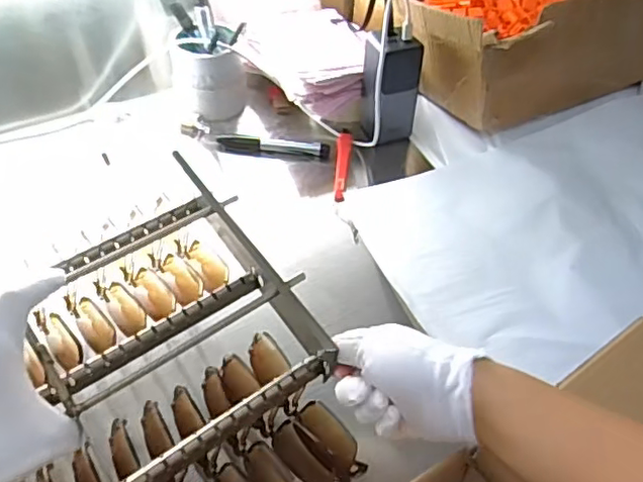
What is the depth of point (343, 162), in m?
0.719
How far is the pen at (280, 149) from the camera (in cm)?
73.5
